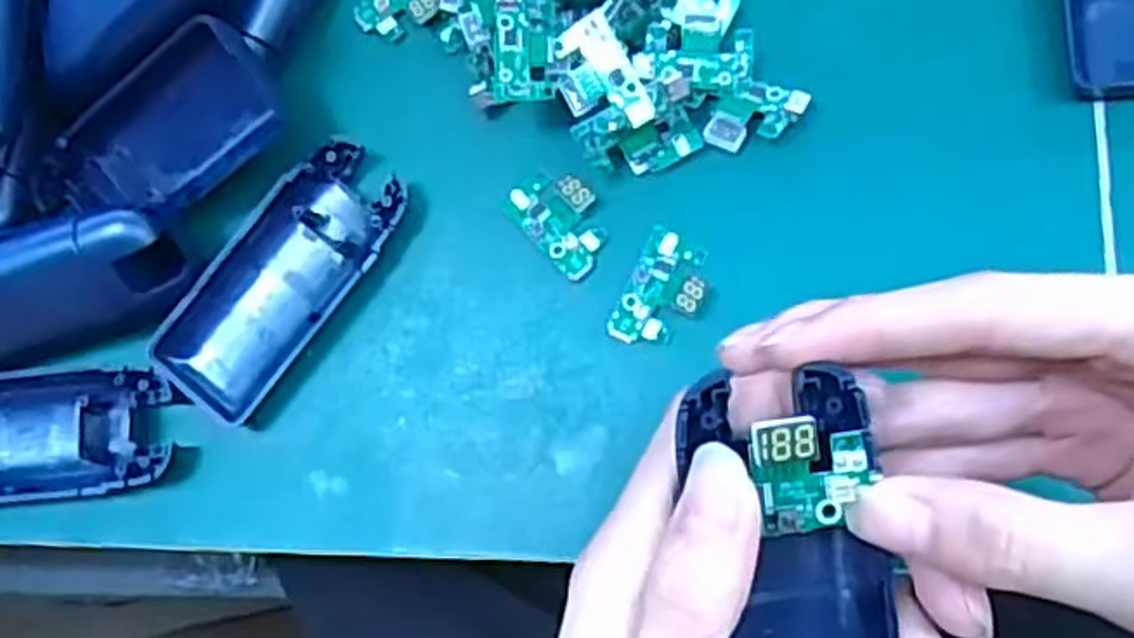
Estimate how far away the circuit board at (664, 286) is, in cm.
33.6
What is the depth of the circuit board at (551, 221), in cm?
34.9
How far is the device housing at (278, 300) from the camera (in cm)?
35.8
